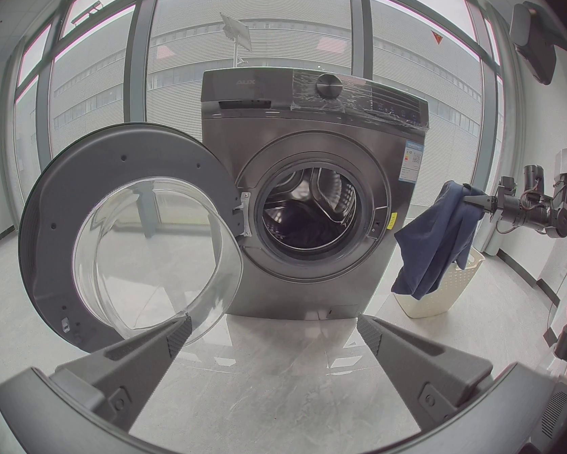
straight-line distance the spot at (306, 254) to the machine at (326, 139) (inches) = 14.3
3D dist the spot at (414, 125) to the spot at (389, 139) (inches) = 3.3
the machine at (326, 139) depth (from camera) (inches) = 15.3
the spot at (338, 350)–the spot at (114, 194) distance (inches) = 30.9
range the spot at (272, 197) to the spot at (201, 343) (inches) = 25.3
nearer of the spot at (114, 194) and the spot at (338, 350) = spot at (114, 194)
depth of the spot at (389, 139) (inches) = 14.9
